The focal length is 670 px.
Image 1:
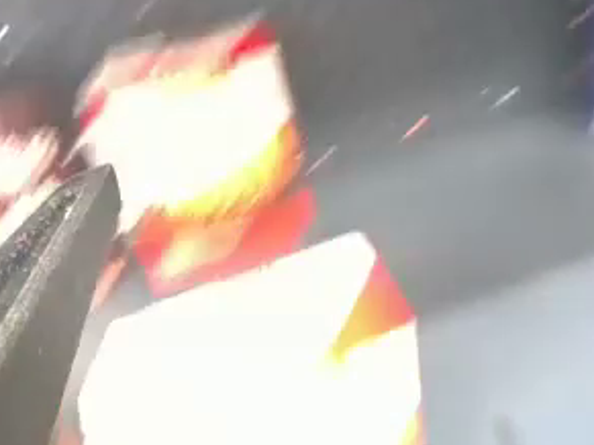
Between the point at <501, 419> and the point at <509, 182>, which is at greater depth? the point at <509, 182>
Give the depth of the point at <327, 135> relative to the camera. 0.467 m
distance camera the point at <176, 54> 0.413 m
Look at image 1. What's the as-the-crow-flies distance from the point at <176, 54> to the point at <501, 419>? 0.280 m
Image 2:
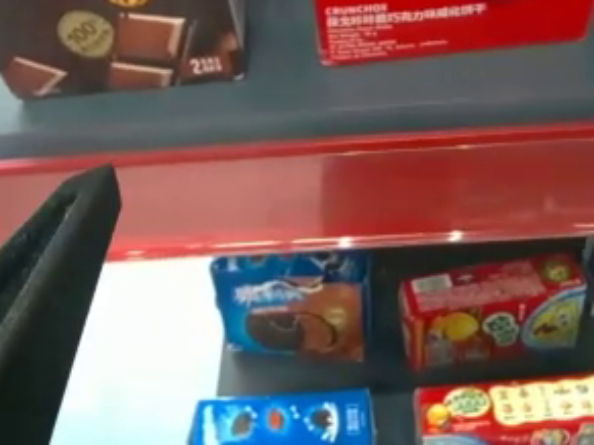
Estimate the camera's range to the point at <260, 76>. 0.240 m
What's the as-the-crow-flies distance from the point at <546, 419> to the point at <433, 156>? 0.308 m
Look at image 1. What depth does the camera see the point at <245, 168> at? 0.447 m
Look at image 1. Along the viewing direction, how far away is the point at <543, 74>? 0.487 m
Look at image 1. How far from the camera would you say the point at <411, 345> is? 0.368 m
